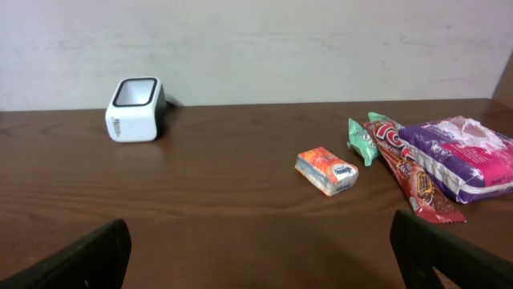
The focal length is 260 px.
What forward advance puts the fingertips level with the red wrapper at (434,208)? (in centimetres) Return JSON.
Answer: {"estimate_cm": 17.8}
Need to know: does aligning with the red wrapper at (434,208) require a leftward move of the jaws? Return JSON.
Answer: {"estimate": false}
